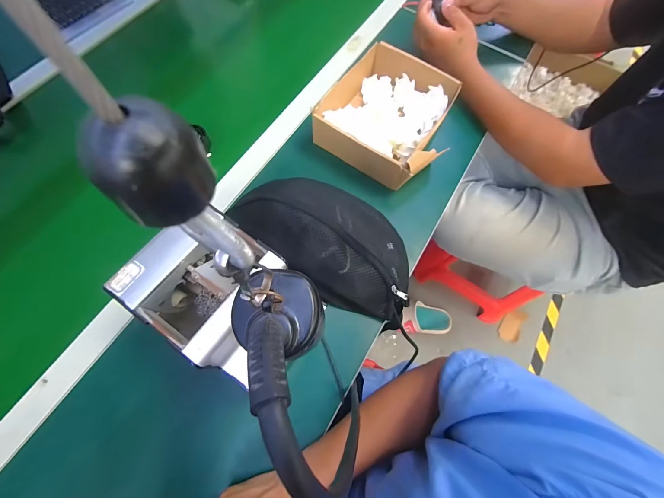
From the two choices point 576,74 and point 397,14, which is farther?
point 576,74

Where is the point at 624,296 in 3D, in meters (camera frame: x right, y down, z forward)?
(1.196, 0.194, 1.226)

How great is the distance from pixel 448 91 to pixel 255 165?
1.180 feet

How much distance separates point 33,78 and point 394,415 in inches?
32.86

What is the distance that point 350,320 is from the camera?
0.577 meters

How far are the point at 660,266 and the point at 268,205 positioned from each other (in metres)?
0.735

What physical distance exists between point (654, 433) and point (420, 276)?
1.125m

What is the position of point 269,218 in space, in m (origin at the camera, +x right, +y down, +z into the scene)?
(-0.088, -0.043, 0.419)

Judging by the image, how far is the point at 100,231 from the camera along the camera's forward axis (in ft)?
2.466

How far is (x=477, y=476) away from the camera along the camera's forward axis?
8.16 inches

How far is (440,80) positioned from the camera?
524 mm

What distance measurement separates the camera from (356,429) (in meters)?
0.349

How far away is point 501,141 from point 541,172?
8.7cm

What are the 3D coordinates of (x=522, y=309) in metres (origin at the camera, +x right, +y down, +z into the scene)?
(0.750, 0.239, 1.178)

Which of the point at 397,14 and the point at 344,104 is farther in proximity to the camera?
the point at 397,14

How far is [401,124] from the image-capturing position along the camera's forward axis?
1.750 ft

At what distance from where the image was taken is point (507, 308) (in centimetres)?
110.3

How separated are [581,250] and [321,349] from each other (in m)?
0.542

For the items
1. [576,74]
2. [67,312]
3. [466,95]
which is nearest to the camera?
[466,95]

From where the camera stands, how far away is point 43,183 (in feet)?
2.020

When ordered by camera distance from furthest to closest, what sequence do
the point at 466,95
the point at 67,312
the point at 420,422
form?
the point at 67,312 > the point at 466,95 > the point at 420,422

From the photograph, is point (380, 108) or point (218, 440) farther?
point (380, 108)

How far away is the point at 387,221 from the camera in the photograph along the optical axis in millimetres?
475
